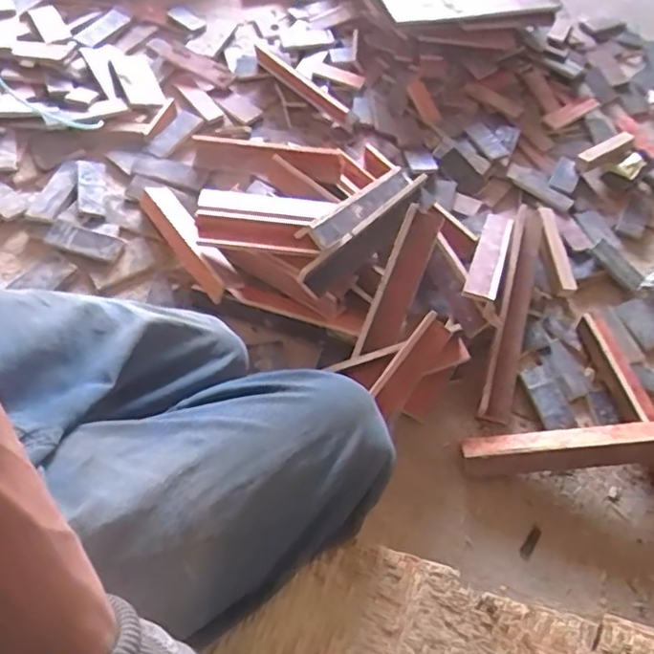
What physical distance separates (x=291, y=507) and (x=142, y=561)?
0.100m

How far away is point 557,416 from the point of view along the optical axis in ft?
3.977

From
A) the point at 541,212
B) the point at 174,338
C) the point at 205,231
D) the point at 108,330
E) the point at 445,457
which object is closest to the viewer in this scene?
the point at 108,330

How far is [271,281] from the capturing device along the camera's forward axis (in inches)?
52.87

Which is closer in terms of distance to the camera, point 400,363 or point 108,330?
point 108,330

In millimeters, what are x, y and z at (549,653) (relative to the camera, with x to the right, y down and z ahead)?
(157, 231, 442)

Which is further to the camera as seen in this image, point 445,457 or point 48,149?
point 48,149

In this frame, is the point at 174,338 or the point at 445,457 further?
the point at 445,457

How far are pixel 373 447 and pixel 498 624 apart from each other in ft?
0.501

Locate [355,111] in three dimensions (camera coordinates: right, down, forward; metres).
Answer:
(0.074, -0.564, 1.638)

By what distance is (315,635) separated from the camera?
442 millimetres

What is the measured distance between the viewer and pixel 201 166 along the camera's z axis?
5.112ft

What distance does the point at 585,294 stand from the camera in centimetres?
138.9

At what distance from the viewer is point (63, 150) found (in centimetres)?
158.5

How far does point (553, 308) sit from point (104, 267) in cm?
98.7

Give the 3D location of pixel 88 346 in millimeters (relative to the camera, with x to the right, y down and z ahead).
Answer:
(-211, 17, 554)

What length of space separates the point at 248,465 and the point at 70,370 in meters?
0.194

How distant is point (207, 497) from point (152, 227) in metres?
1.138

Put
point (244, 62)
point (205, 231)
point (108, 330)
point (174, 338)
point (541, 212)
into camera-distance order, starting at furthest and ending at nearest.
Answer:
point (244, 62) > point (541, 212) > point (205, 231) > point (174, 338) > point (108, 330)

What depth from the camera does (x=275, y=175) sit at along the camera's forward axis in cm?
147.1

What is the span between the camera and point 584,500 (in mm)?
1149

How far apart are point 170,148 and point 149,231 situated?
0.271 m

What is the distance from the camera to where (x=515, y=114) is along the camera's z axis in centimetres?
163.2
